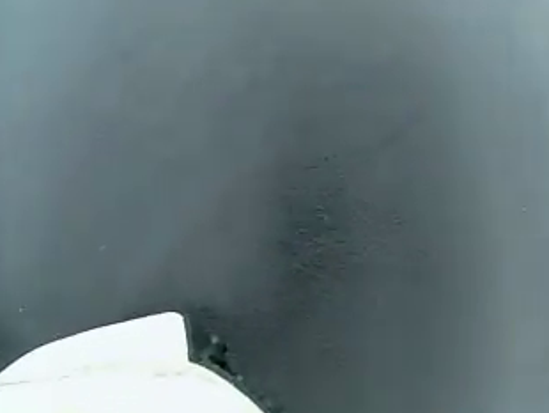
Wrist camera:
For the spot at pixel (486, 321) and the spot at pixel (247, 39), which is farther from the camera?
spot at pixel (247, 39)
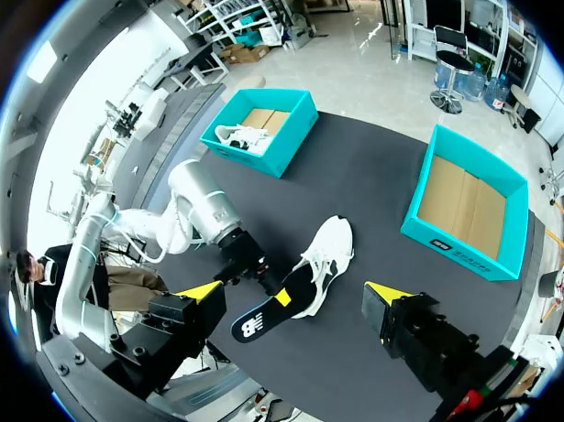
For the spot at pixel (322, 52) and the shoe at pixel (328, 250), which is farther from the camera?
spot at pixel (322, 52)
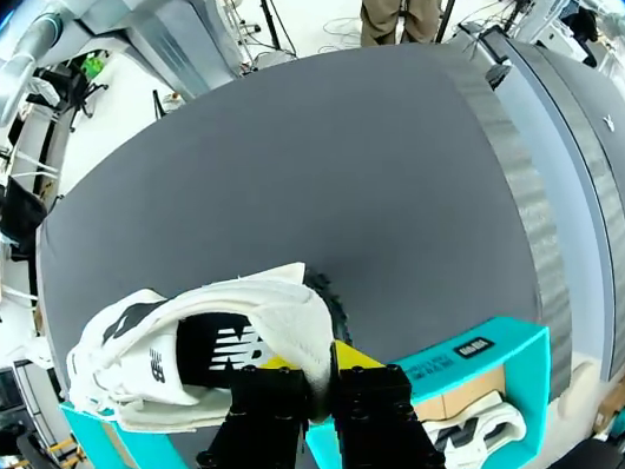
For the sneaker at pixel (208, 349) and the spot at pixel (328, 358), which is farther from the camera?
sneaker at pixel (208, 349)
